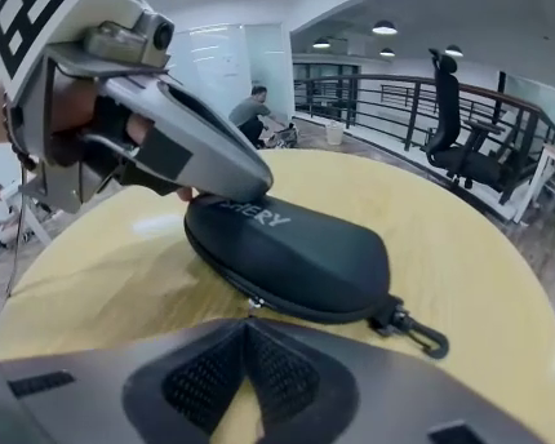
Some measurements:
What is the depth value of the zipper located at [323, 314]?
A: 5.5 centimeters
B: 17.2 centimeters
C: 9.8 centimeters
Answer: C: 9.8 centimeters
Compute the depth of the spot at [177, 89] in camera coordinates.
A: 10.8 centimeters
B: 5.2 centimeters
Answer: A: 10.8 centimeters
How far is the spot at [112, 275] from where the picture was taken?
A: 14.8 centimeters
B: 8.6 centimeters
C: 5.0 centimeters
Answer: A: 14.8 centimeters
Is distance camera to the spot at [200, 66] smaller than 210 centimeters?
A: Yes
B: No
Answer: B: No
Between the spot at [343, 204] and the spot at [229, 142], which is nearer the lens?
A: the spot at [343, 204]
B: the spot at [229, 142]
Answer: B: the spot at [229, 142]
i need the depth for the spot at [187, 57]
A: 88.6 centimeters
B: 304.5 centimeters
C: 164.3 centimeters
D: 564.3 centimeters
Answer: B: 304.5 centimeters
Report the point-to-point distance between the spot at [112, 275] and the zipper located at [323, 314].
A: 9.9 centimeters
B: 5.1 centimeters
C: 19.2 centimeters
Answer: C: 19.2 centimeters
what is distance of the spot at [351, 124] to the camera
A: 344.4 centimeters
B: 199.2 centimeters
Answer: A: 344.4 centimeters
